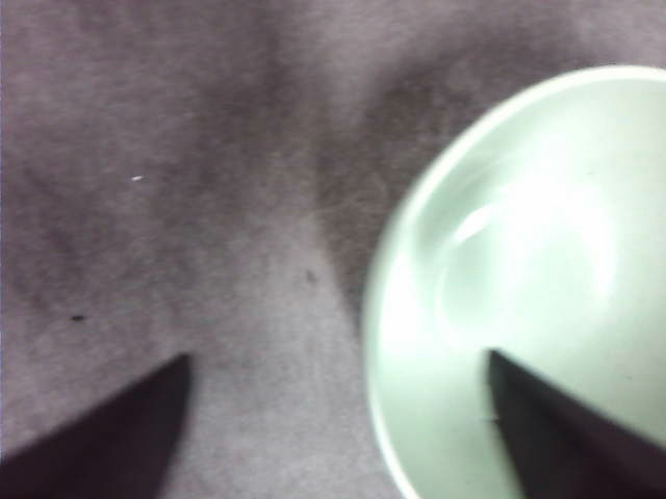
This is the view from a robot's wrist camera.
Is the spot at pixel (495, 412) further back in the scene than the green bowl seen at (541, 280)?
no
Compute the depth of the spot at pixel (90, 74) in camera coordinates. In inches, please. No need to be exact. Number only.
6
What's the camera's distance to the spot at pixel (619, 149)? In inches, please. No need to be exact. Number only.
6
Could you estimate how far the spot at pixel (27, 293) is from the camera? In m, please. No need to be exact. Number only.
0.15
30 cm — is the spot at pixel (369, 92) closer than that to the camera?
yes
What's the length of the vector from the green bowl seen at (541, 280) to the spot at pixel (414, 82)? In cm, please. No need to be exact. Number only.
8
